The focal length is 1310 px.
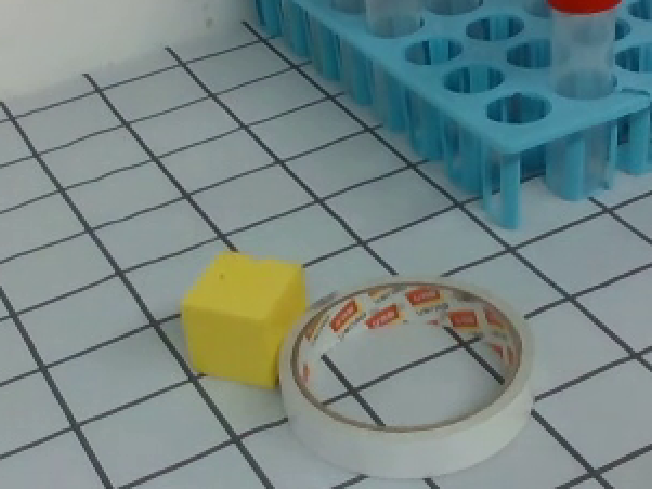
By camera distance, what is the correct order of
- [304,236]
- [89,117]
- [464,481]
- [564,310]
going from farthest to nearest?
[89,117]
[304,236]
[564,310]
[464,481]

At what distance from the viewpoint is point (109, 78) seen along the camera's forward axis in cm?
71.3

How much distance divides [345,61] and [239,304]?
226 millimetres

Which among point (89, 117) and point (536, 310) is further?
point (89, 117)

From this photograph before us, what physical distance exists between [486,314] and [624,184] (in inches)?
4.90

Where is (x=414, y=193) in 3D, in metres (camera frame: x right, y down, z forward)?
(0.040, -0.023, 0.597)

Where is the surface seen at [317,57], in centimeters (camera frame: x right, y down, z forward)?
(-0.5, -9.9, 69.9)

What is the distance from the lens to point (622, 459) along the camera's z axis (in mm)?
448

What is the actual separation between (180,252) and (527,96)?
0.162 metres

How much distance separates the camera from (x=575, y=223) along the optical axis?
1.855 feet

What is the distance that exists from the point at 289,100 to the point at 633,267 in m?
0.218

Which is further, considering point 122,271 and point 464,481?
point 122,271

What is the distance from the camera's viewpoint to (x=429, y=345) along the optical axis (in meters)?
0.506

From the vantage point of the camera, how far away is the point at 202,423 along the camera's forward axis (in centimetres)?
47.9

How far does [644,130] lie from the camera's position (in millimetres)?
577

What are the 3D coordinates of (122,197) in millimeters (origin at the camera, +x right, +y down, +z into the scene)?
(-95, -22, 612)

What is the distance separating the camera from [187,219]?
592mm

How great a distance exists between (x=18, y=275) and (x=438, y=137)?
7.82 inches

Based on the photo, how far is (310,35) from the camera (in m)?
0.699

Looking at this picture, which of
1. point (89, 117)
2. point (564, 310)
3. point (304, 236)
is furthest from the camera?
point (89, 117)

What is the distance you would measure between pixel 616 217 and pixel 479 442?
0.159 metres

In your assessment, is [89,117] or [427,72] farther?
[89,117]

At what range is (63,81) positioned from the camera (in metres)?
0.712
